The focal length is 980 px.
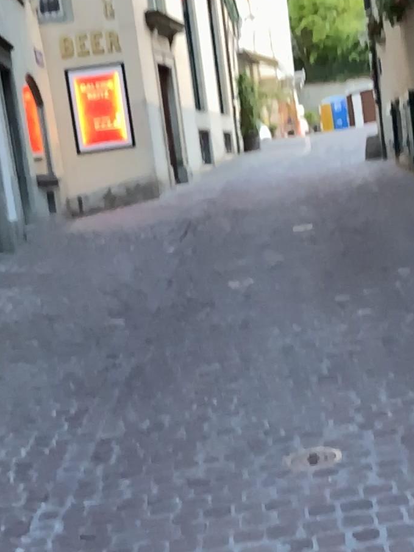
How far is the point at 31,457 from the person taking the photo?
3.96 m

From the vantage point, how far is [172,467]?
3.63 metres

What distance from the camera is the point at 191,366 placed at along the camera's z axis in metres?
4.84

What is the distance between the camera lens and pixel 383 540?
9.09 ft

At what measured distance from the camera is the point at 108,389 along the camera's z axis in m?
4.66

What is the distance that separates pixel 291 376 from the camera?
14.8 feet

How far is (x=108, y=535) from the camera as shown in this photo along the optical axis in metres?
3.13

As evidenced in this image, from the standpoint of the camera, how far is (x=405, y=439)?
11.6ft
